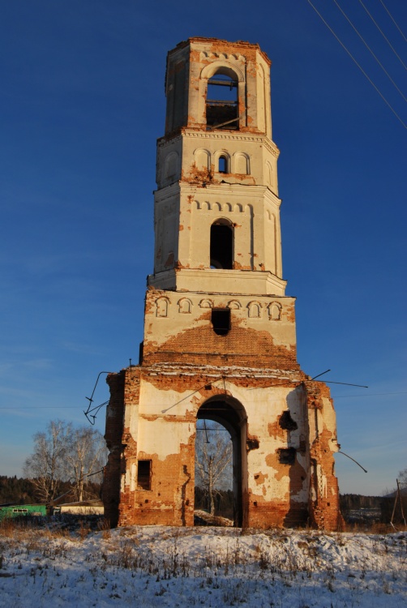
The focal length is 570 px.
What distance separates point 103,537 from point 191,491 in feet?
9.26

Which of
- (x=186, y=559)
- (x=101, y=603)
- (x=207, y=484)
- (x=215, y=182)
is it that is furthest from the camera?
(x=207, y=484)

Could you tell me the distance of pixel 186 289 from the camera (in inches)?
679

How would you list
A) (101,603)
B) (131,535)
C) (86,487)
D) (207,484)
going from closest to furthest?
(101,603)
(131,535)
(207,484)
(86,487)

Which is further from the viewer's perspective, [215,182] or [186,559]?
[215,182]

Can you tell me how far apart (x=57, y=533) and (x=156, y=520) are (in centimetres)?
241

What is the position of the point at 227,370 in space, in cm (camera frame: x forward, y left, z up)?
(1589, -66, -184)

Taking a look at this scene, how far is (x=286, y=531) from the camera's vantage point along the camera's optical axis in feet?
43.6

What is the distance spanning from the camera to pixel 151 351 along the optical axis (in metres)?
16.2

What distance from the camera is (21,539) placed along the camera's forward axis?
12.6m

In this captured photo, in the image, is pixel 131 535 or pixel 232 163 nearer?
pixel 131 535

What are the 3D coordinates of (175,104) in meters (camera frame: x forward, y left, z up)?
(20.47, 1.00, 7.15)

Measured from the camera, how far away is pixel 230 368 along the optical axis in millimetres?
15953

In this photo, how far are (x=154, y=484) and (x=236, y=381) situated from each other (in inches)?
137

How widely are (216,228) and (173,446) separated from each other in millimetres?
7951

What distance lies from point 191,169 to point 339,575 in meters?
12.9

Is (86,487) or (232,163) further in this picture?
(86,487)

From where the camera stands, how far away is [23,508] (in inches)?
1201

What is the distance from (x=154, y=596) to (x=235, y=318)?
9.18m

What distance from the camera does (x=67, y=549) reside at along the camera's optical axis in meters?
11.8

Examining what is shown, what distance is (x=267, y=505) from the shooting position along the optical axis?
14773 mm

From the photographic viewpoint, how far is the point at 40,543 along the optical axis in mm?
12125

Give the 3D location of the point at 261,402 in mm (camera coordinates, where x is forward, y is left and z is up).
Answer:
(15758, -1597, -2713)
